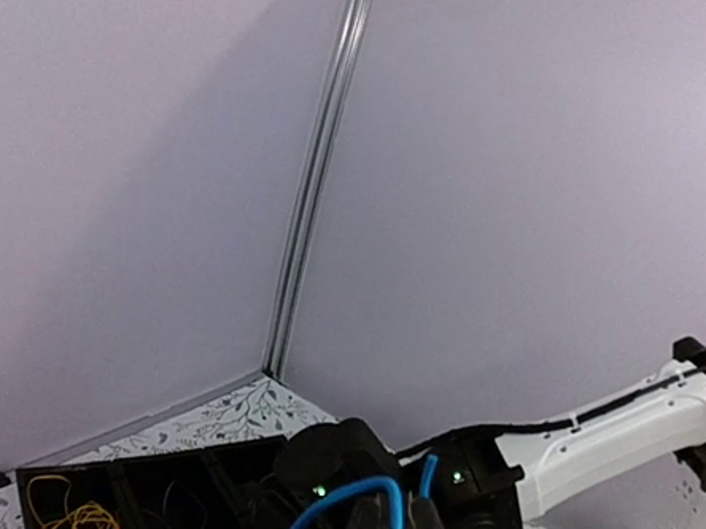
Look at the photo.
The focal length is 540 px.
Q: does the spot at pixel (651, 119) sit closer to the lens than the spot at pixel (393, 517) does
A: no
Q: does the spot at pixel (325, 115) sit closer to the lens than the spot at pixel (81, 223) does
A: no
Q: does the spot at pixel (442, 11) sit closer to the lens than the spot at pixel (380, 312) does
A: yes
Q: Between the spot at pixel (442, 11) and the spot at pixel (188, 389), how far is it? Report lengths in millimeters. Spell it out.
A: seven hundred fifty-two millimetres
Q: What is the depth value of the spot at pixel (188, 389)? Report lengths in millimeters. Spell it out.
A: eight hundred eighty-six millimetres
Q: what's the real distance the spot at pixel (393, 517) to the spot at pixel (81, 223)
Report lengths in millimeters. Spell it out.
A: six hundred twenty-two millimetres
